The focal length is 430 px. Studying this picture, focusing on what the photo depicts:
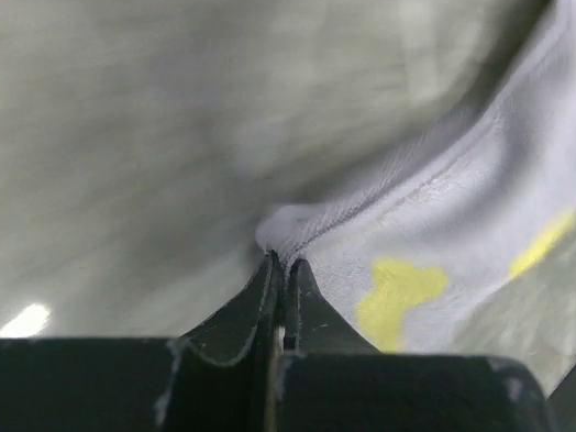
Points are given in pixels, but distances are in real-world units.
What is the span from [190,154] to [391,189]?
0.289 ft

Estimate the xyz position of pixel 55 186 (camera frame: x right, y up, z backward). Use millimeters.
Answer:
(-67, 9, -127)

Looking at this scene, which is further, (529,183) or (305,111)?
(529,183)

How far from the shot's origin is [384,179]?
0.18m

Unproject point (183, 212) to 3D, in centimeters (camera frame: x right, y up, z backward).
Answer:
(-3.5, 0.1, -14.8)

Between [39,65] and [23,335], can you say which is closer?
[39,65]

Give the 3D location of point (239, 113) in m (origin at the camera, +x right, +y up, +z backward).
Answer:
(-0.016, 0.034, -0.145)

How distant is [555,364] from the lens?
1.091 ft

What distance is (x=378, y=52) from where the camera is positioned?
0.16 meters

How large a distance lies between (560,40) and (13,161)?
22.9 cm

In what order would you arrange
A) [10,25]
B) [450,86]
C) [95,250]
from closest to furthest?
[10,25]
[95,250]
[450,86]

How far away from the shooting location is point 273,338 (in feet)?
0.27

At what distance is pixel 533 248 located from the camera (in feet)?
0.77

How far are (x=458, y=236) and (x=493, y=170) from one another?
0.118 feet

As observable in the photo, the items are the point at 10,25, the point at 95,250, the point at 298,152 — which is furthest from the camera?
the point at 298,152

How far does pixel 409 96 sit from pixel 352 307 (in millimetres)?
96

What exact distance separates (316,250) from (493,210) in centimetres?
9.8

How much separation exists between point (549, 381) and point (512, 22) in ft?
0.95

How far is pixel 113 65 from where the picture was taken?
12.3 cm

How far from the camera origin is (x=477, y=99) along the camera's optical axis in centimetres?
19.4

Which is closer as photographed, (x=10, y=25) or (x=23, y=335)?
(x=10, y=25)

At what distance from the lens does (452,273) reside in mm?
216

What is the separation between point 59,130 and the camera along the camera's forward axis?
0.12 m
